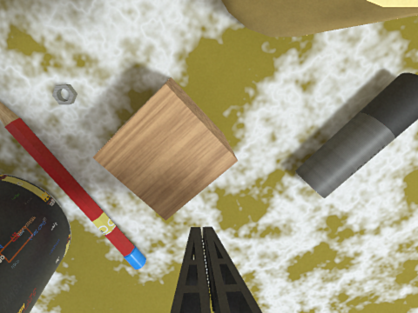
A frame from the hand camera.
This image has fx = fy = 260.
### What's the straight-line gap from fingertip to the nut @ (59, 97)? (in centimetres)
10.0 centimetres

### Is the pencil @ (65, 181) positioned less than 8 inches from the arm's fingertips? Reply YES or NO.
YES

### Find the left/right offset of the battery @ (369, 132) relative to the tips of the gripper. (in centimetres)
8.2 centimetres right

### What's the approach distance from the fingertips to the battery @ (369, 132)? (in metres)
0.012 metres

